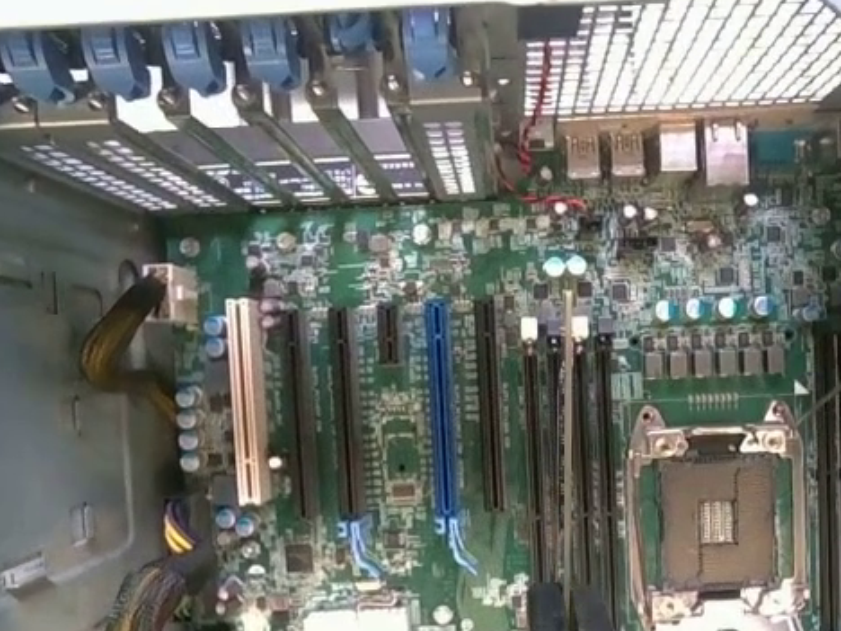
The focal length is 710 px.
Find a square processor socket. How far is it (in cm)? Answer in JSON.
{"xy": [719, 543], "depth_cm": 30.4}
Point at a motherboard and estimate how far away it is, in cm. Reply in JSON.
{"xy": [640, 387], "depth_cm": 30.2}
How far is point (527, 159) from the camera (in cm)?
27.6
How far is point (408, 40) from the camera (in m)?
0.18
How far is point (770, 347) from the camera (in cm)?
29.6
